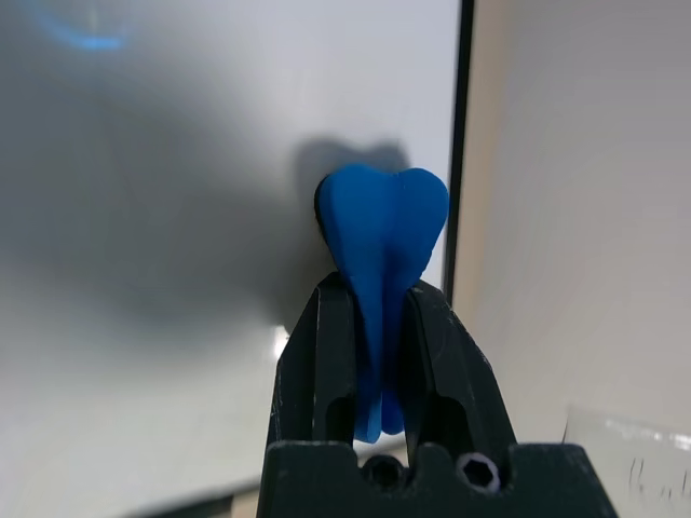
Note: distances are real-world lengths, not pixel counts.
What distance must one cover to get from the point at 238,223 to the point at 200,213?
0.01 meters

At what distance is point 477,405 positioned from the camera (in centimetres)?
7.6

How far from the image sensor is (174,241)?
105 mm

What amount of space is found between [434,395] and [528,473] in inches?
0.84

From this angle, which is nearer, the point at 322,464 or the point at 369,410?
the point at 322,464

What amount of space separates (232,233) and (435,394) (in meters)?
0.07

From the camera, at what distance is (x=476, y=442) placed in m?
0.07

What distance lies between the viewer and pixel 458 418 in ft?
0.25

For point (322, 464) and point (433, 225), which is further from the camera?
point (433, 225)

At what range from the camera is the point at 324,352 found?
8.5 centimetres

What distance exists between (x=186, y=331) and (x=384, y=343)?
0.173 feet

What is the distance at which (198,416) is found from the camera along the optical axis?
0.12m

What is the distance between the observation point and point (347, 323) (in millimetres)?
94

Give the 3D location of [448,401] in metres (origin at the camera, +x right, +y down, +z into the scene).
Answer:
(0.020, 0.026, 0.078)

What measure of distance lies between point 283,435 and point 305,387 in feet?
0.03

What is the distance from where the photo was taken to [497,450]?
2.75 inches

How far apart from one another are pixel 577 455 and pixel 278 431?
47 millimetres

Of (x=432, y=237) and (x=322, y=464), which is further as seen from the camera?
(x=432, y=237)

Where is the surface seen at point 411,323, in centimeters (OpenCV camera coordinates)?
(1.7, 1.5, 9.9)

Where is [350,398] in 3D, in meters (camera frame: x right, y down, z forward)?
(0.002, 0.025, 0.077)

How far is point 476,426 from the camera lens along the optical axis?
0.07m
